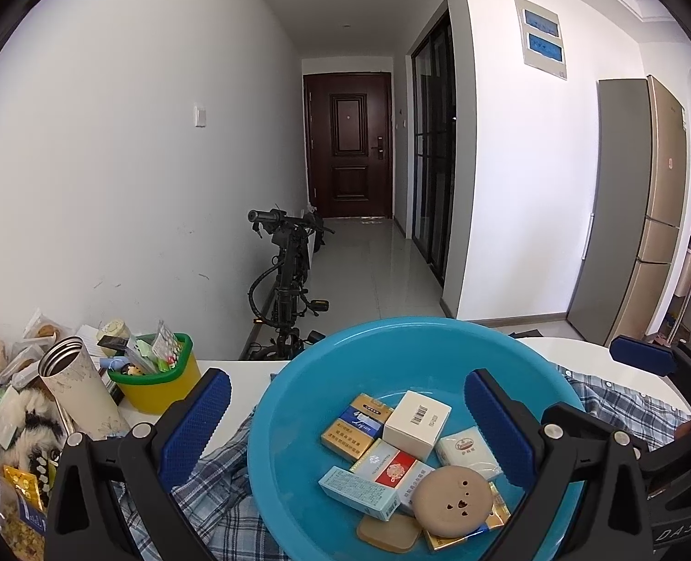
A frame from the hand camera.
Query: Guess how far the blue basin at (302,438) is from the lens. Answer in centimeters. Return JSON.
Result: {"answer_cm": 27.2}
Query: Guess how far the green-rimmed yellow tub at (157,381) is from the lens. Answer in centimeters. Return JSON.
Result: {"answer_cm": 29.3}
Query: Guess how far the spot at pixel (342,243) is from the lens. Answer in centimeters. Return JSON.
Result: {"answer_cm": 321.4}
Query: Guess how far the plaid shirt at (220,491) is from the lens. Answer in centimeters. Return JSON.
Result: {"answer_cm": 21.3}
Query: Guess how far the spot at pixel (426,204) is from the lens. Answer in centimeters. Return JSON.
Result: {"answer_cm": 269.0}
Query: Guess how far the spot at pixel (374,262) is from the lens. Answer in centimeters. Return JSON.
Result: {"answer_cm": 271.7}
